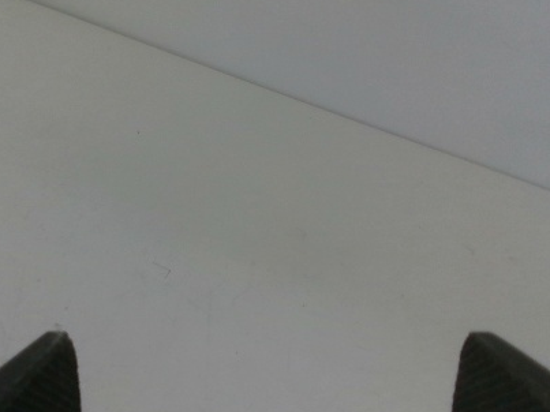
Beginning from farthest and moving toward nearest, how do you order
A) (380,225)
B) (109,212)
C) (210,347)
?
(380,225), (109,212), (210,347)

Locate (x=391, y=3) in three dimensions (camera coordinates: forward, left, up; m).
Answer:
(0.474, -0.086, 0.151)

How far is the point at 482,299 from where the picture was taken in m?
0.473

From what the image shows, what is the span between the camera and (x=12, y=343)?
38.3cm

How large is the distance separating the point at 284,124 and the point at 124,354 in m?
0.257

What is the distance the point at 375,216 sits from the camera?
506 millimetres

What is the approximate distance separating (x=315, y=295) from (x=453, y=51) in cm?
21.4

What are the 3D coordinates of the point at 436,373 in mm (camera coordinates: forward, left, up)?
(427, -108, -113)

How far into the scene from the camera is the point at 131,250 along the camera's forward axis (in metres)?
0.445

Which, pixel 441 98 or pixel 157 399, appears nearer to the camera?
pixel 157 399

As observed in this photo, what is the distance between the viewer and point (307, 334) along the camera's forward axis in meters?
0.427

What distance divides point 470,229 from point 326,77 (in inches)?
6.90

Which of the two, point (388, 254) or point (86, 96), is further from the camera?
point (86, 96)

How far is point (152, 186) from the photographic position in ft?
1.592

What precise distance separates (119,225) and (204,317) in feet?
0.323

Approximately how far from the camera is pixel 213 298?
432 mm

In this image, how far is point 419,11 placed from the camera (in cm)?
47.1

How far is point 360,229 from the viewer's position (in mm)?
495

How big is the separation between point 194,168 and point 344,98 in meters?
0.151

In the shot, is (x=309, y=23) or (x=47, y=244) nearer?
(x=47, y=244)

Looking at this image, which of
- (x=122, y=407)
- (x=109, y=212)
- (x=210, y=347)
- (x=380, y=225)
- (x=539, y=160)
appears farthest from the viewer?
(x=539, y=160)

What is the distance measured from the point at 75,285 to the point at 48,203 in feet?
0.253

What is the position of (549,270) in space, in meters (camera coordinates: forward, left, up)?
(0.502, -0.213, -0.051)
